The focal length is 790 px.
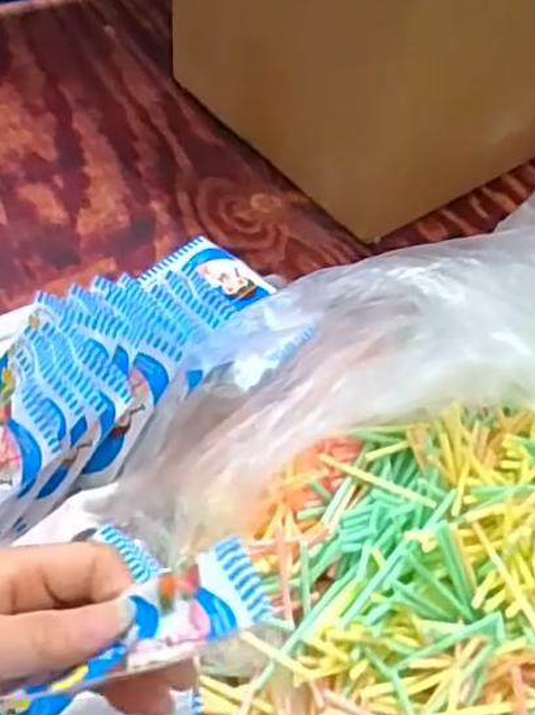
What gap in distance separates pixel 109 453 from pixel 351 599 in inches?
5.84

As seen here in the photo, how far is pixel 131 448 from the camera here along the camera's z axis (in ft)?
1.407

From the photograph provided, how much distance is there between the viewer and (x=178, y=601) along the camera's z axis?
29.1cm

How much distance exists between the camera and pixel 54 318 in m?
0.430

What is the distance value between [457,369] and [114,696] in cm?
21.0

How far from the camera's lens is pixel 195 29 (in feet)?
1.994

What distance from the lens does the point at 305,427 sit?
0.390 metres

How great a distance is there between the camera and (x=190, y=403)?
1.440ft

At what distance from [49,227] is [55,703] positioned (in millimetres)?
332

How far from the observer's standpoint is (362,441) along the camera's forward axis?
0.421 metres

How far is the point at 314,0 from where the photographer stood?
1.689ft

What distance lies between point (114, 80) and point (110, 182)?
0.400 feet

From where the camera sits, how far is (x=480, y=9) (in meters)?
0.510

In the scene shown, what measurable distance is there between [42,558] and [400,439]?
0.196m

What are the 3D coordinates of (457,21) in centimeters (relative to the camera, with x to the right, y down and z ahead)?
(12.7, -22.5, 52.1)

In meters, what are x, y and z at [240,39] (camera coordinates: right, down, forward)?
(-0.020, -0.232, 0.571)

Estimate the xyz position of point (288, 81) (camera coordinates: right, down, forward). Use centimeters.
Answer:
(1.6, -21.0, 59.8)
